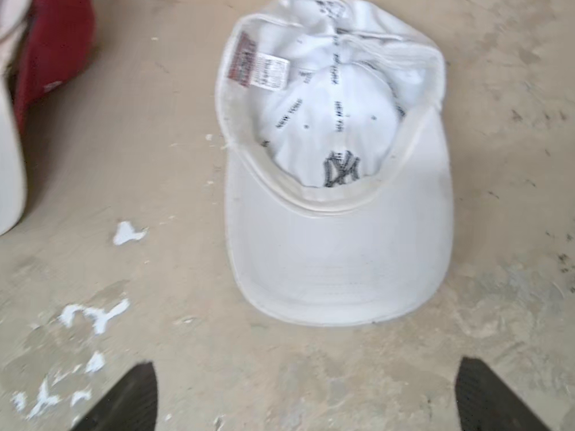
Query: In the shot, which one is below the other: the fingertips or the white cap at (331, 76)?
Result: the fingertips
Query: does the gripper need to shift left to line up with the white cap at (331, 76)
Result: nope
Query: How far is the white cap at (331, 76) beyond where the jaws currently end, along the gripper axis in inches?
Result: ~11.0 inches
